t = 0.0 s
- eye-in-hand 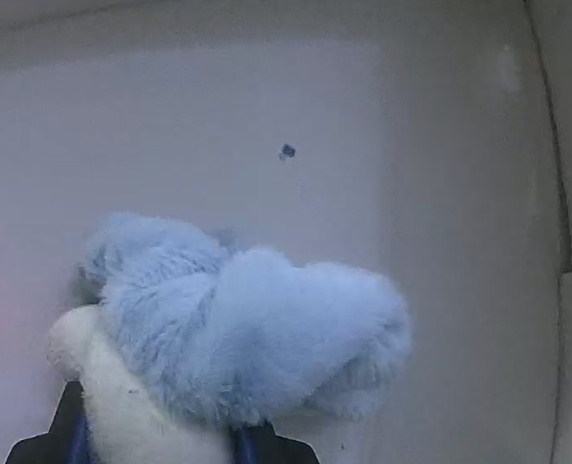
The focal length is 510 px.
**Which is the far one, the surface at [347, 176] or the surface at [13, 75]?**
the surface at [13, 75]

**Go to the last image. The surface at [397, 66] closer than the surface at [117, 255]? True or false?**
false

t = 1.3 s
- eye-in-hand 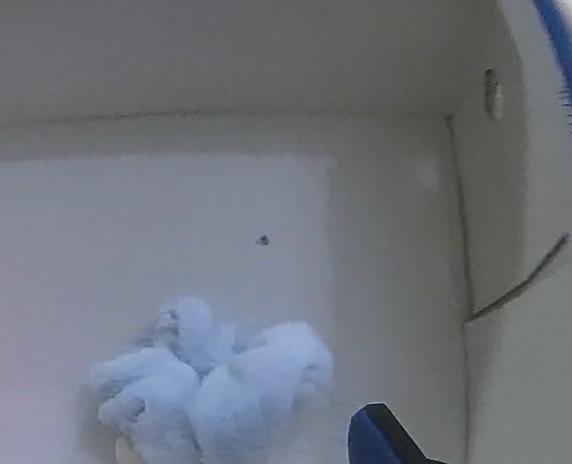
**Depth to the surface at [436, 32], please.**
approximately 20.7 centimeters

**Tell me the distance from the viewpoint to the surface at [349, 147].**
approximately 25.4 centimeters

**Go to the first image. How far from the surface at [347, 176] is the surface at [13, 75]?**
approximately 15.7 centimeters

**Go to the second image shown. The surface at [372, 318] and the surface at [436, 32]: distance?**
approximately 12.9 centimeters

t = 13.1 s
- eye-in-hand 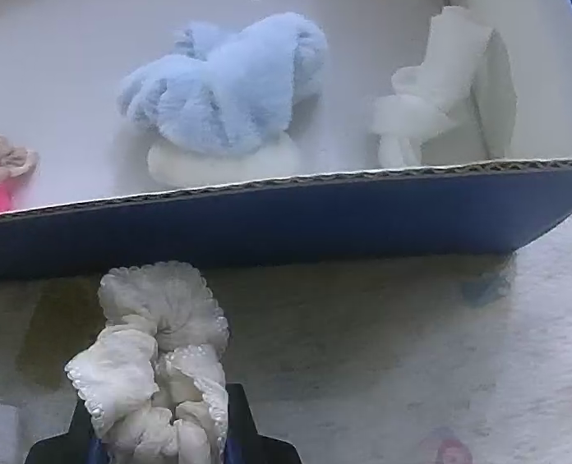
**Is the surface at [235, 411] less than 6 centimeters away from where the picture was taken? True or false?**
false

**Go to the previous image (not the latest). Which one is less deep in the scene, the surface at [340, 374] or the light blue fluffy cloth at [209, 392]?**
the light blue fluffy cloth at [209, 392]

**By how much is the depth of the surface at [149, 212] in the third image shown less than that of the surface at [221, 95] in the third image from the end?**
7.5 centimeters

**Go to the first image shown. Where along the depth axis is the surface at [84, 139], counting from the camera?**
approximately 18.6 centimeters

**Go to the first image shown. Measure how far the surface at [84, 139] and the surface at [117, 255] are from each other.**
approximately 8.8 centimeters

